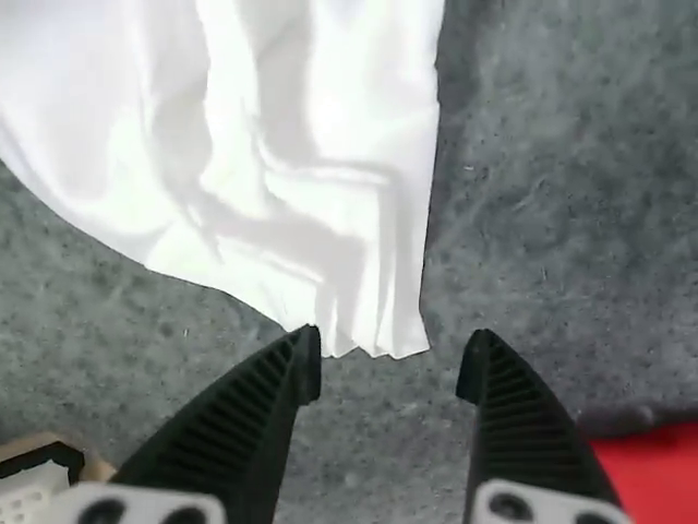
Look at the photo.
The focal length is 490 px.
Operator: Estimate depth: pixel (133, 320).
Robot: About 21.3 centimeters
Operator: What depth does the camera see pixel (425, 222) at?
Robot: About 19.2 centimeters
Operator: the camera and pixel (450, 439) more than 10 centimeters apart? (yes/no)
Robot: Yes
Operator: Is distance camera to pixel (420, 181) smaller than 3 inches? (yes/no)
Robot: No
